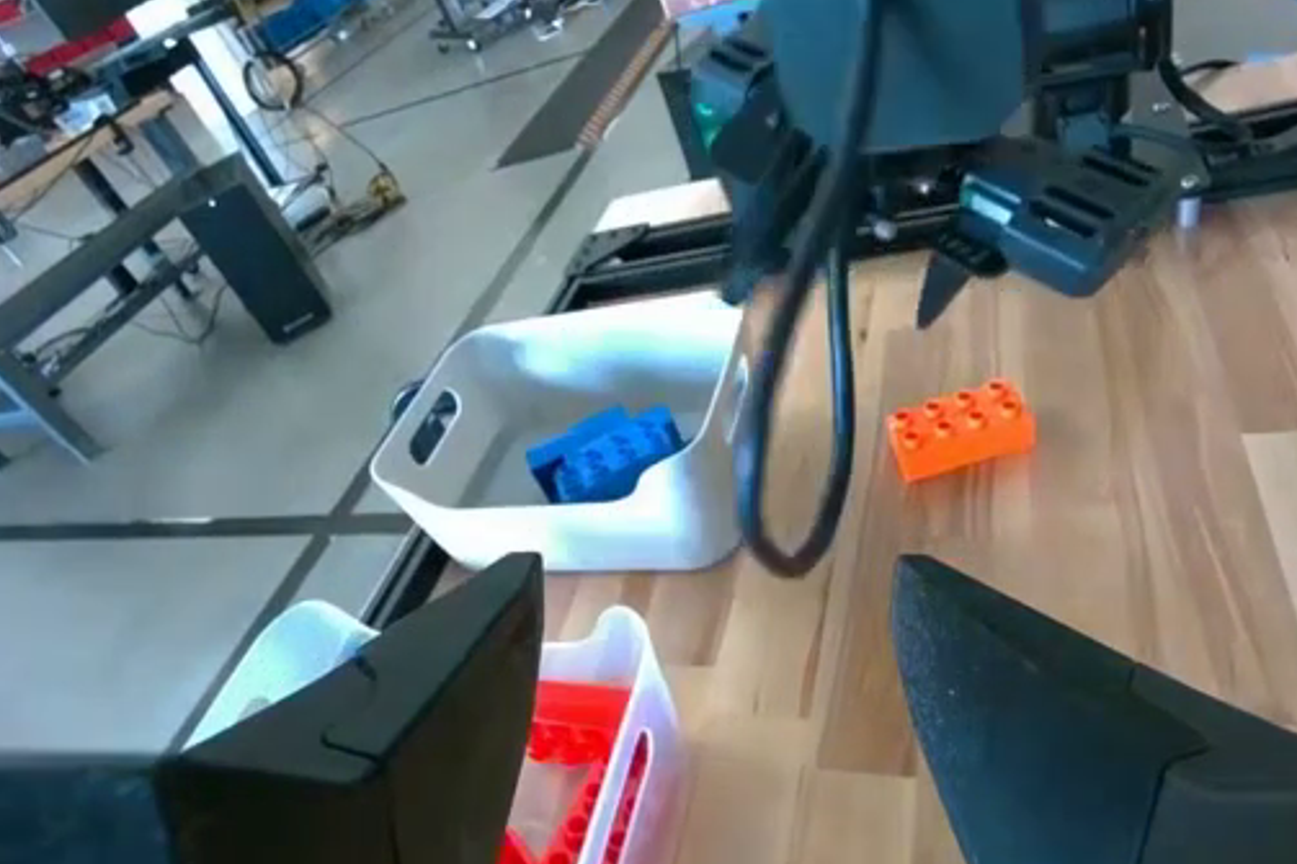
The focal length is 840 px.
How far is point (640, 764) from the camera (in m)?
0.31
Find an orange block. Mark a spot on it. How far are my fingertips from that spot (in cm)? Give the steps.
Where the fingertips would meet: at (733, 597), depth: about 11.0 cm
Orange block: at (968, 429), depth: about 39.8 cm
Forward = object depth - fingertip depth = 39.8 - 11.0 = 28.8 cm
Right of the fingertips: about 13.9 cm
Down from the fingertips: about -2.9 cm
Straight-line distance = sqrt(forward^2 + right^2 + down^2) = sqrt(28.8^2 + 13.9^2 + (-2.9)^2) = 32.1 cm
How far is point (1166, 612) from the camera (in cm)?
31.8
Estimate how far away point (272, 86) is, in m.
4.29
